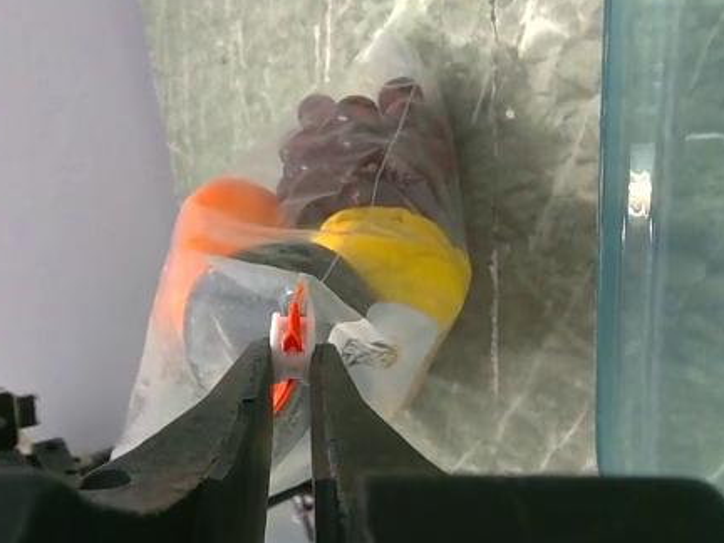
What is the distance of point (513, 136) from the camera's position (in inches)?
11.27

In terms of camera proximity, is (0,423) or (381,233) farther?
(0,423)

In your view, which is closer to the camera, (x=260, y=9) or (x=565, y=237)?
(x=565, y=237)

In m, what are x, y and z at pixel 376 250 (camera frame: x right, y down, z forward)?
(0.005, -0.008, 0.239)

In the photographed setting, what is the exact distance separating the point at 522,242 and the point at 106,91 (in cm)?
55.3

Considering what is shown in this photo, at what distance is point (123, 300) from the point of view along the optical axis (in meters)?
0.762

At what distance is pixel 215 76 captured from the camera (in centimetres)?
54.0

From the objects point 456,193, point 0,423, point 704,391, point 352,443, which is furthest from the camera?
point 0,423

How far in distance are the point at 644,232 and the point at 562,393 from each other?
9.2 centimetres

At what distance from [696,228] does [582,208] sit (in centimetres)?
4.7

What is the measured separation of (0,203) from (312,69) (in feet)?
1.426

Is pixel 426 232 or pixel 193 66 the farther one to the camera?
pixel 193 66

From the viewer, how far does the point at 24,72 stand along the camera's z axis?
2.109 feet

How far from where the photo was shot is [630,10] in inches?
8.89

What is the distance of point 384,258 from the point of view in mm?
239

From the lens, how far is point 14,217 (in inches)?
26.52

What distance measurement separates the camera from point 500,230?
12.18 inches

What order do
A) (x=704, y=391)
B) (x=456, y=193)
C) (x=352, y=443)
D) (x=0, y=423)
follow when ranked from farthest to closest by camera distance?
(x=0, y=423) → (x=456, y=193) → (x=704, y=391) → (x=352, y=443)

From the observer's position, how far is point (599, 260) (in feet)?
0.874

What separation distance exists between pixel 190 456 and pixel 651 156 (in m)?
0.204

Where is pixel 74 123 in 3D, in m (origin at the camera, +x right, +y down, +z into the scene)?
(-0.307, -0.158, 0.681)

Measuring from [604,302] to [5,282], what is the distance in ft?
2.086

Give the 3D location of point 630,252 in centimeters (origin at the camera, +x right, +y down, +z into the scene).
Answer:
(10.0, -0.7, 25.3)
